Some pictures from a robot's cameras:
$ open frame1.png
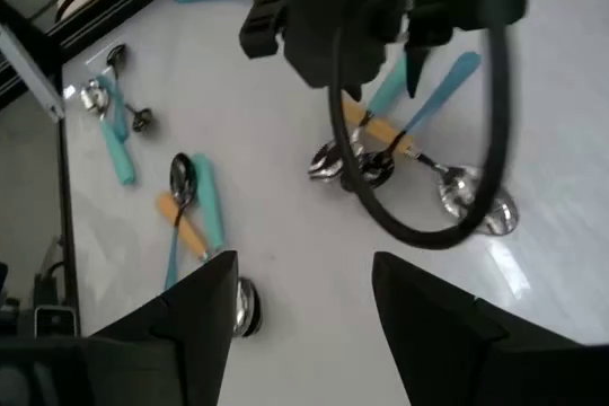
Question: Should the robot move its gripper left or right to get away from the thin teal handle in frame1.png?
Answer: left

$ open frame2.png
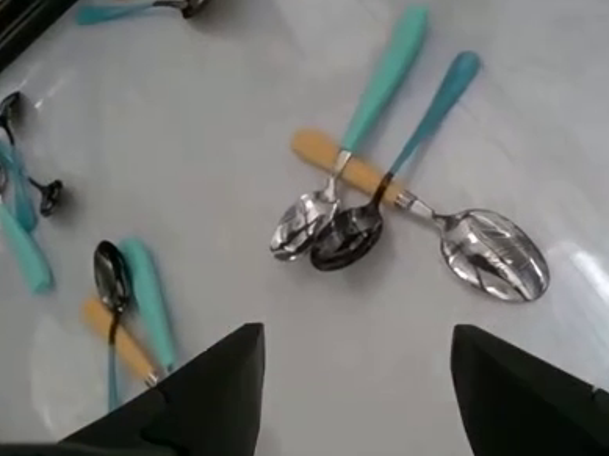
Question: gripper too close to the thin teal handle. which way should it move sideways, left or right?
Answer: right

